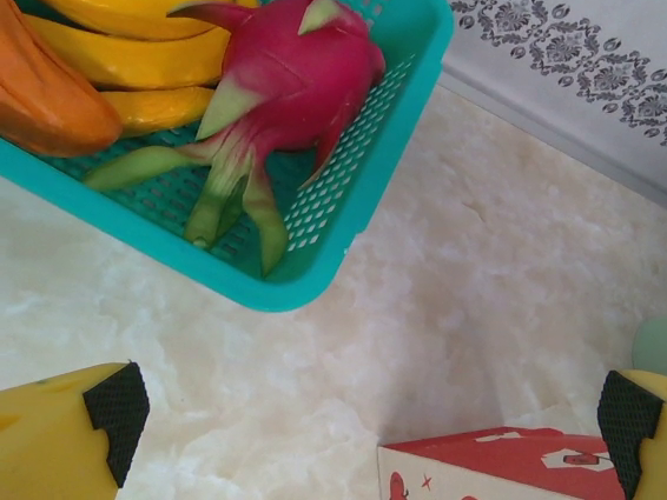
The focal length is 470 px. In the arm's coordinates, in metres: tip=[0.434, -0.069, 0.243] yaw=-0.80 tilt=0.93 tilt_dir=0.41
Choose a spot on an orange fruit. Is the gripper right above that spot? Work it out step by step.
Orange fruit: at (35, 100)
Going straight down, the gripper lands at: (213, 404)
Offset right in the picture ≈ -0.114 m
Offset up in the picture ≈ 0.136 m
Picture right, in the arm's axes = (cos(yaw), sin(yaw)) = (cos(-0.80), sin(-0.80)) = (0.697, -0.717)
Picture up, in the arm's axes = (-sin(yaw), cos(yaw)) = (0.717, 0.697)
Move = offset right × picture right + offset up × picture up = -0.114 × (0.697, -0.717) + 0.136 × (0.717, 0.697) = (0.018, 0.177) m
Goal = tip + move = (0.434, -0.069) + (0.018, 0.177) = (0.452, 0.108) m
Length of the move = √(0.018² + 0.177²) = 0.178 m
Lined up (within 0.02 m)? 0.178 ≥ 0.02, so no
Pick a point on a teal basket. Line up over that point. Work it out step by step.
Teal basket: at (389, 77)
Going straight down, the gripper lands at: (213, 404)
Offset right in the picture ≈ 0.084 m
Offset up in the picture ≈ 0.224 m
Picture right, in the arm's axes = (cos(yaw), sin(yaw)) = (cos(-0.80), sin(-0.80)) = (0.697, -0.717)
Picture up, in the arm's axes = (-sin(yaw), cos(yaw)) = (0.717, 0.697)
Move = offset right × picture right + offset up × picture up = 0.084 × (0.697, -0.717) + 0.224 × (0.717, 0.697) = (0.219, 0.096) m
Goal = tip + move = (0.434, -0.069) + (0.219, 0.096) = (0.653, 0.027) m
Length of the move = √(0.219² + 0.096²) = 0.239 m
Lined up before moving (within 0.02 m)? 0.239 ≥ 0.02, so no
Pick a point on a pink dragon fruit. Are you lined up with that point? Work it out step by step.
Pink dragon fruit: at (290, 77)
Going straight down, the gripper lands at: (213, 404)
Offset right in the picture ≈ 0.006 m
Offset up in the picture ≈ 0.177 m
Picture right, in the arm's axes = (cos(yaw), sin(yaw)) = (cos(-0.80), sin(-0.80)) = (0.697, -0.717)
Picture up, in the arm's axes = (-sin(yaw), cos(yaw)) = (0.717, 0.697)
Move = offset right × picture right + offset up × picture up = 0.006 × (0.697, -0.717) + 0.177 × (0.717, 0.697) = (0.131, 0.119) m
Goal = tip + move = (0.434, -0.069) + (0.131, 0.119) = (0.565, 0.050) m
Length of the move = √(0.131² + 0.119²) = 0.177 m
Lined up (within 0.02 m)? 0.177 ≥ 0.02, so no
